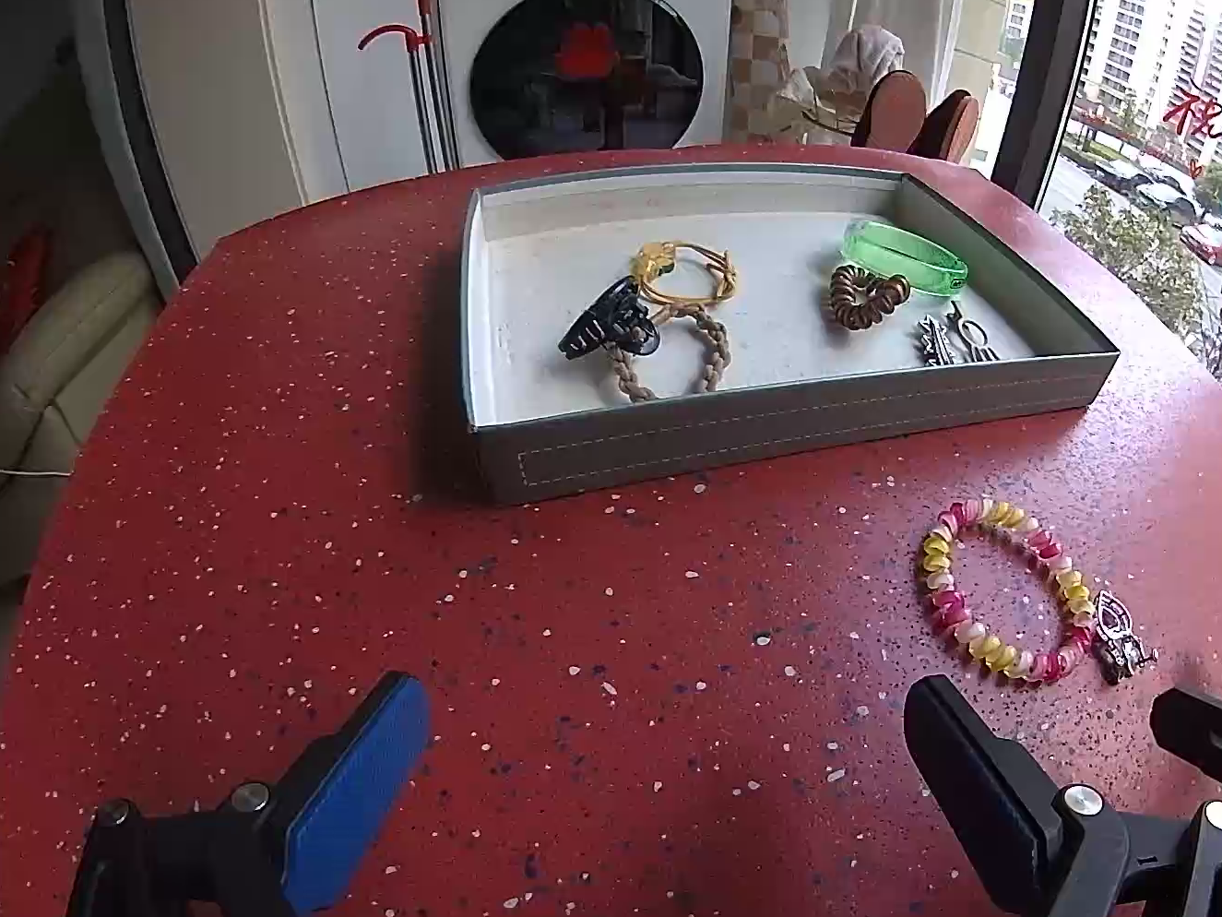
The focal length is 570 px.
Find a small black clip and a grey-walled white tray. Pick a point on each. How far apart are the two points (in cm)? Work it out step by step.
Small black clip: at (614, 321), depth ≈ 20.3 cm
Grey-walled white tray: at (553, 425), depth ≈ 15.8 cm
Offset across the image ≈ 4.8 cm
Depth offset = 20.3 - 15.8 = 4.5 cm
Distance = sqrt(offset across the image^2 + depth offset^2) = sqrt(4.8^2 + 4.5^2) = 6.6 cm
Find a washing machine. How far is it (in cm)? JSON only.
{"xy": [584, 25], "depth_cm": 81.9}
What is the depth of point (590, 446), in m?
0.169
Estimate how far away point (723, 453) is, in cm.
18.8
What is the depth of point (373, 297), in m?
0.268
